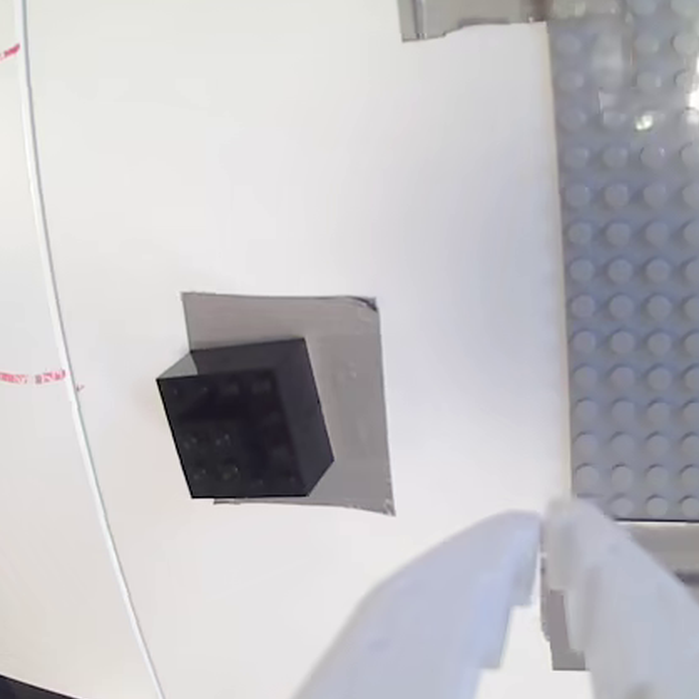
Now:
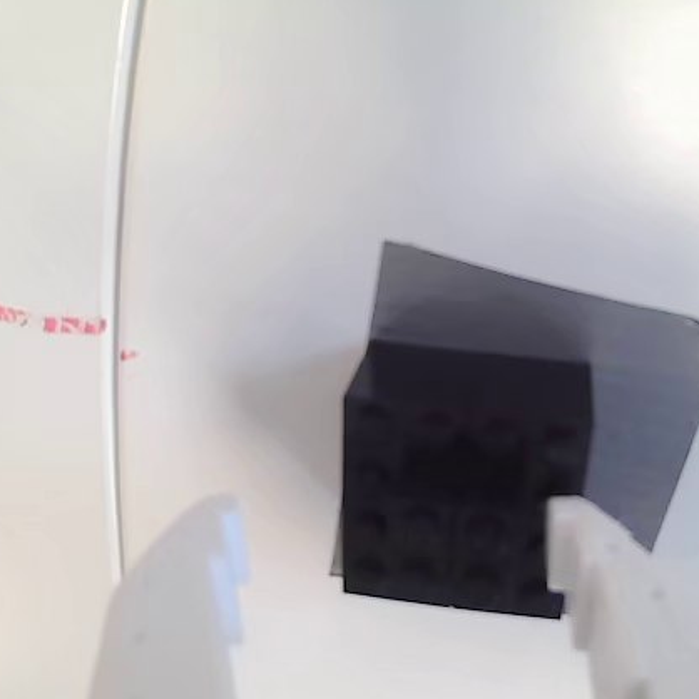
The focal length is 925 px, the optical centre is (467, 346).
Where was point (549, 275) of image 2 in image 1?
[266, 290]
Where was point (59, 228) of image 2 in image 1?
[30, 322]
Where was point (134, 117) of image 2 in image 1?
[51, 253]
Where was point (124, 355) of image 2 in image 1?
[78, 388]
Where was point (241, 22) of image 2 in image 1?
[86, 189]
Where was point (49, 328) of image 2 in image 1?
[38, 381]
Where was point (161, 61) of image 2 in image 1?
[56, 219]
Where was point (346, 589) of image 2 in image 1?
[193, 494]
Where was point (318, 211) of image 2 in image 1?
[147, 283]
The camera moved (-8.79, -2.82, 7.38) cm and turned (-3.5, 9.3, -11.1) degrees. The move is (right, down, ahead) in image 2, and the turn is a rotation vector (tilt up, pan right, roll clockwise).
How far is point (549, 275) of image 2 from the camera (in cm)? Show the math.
In image 1: (266, 290)
Lens distortion: small
With the camera's turn undone = (266, 290) rotated by (3.5, -9.3, 11.1) degrees = (122, 174)
Shift in x = 122 − 549 = -427 px
Pixels from centre = 122 − 467 = -345 px
Depth = (focal length × move right − pixels from centre × move ahead) ÷ shift = (925 × (-8.79) − (-345) × 7.38) ÷ (-427) = (-8130.75 − (-2546.1)) ÷ (-427) = -5584.65 ÷ (-427) = 13.1 cm
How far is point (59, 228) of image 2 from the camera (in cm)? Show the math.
In image 1: (30, 322)
Lens distortion: too large to triangulate
Depth by eye ≈ 13.3 cm
